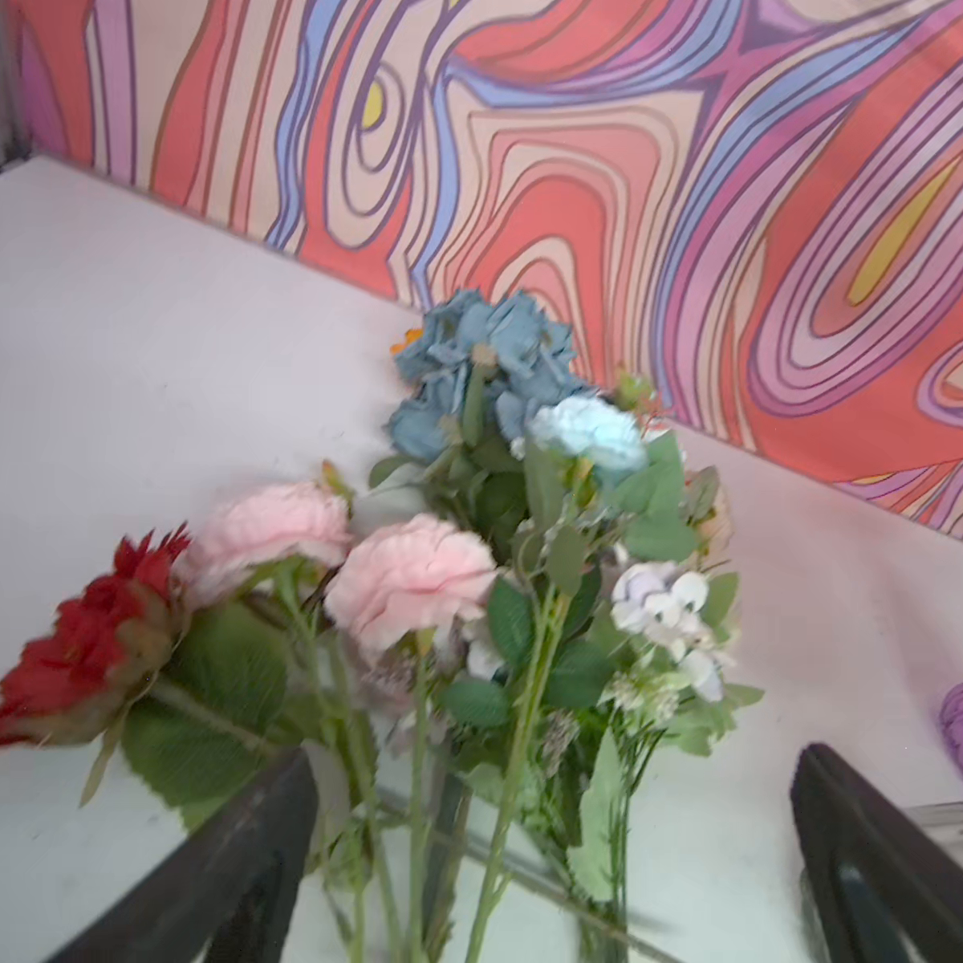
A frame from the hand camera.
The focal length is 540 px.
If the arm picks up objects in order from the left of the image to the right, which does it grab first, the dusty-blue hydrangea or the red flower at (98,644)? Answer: The red flower
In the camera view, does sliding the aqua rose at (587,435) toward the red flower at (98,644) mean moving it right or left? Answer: Left
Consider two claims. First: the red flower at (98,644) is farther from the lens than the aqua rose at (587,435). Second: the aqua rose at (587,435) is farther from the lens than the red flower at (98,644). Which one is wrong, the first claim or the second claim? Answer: The first claim
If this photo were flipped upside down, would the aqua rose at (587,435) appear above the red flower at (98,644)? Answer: No
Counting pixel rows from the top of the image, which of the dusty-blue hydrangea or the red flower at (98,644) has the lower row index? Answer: The dusty-blue hydrangea
